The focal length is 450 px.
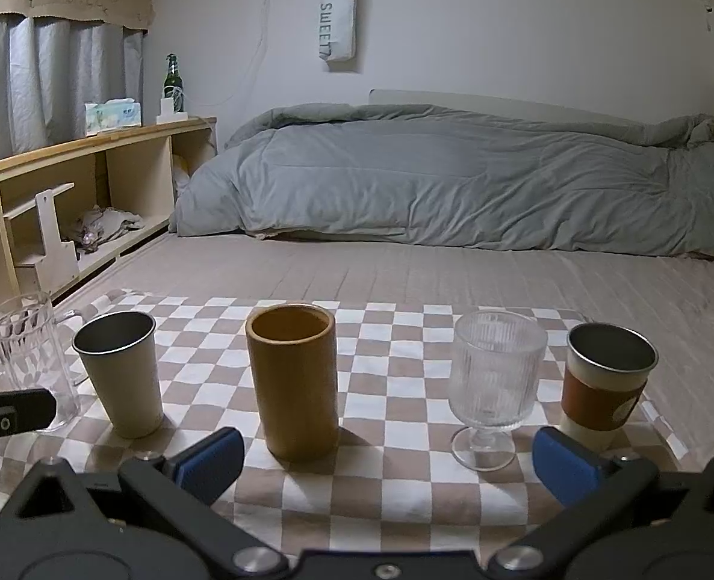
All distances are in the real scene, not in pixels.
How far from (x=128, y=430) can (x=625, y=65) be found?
1773mm

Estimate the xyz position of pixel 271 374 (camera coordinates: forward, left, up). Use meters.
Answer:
(0.333, 0.066, -0.064)

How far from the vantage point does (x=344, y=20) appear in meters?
1.264

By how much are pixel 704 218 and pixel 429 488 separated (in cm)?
129.0

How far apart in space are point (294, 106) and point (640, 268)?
1.173m

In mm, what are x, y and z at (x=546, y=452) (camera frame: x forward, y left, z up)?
(109, -52, -44)

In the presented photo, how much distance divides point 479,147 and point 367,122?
364 millimetres

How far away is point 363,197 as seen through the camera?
3.841 feet

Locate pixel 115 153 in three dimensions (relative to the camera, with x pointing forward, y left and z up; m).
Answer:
(1.243, 0.780, 0.447)

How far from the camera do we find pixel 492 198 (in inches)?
45.95

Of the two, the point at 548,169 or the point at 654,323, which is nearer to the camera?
the point at 654,323

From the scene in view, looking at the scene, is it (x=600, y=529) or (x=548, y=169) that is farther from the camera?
(x=548, y=169)

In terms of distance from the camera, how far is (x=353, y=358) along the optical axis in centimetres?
51.6

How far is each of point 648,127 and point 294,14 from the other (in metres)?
1.326

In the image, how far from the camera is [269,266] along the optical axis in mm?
1023

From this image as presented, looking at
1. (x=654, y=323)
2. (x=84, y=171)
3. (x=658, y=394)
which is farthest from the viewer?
(x=84, y=171)

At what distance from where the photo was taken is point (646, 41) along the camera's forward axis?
3.998 ft

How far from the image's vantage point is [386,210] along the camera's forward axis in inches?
45.98

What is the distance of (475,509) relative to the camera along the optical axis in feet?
1.033

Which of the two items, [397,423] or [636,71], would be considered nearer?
[397,423]

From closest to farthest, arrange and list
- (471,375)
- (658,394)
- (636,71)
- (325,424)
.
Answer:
(471,375) → (325,424) → (658,394) → (636,71)

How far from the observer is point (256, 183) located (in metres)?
1.188

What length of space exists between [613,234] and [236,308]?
3.377 feet
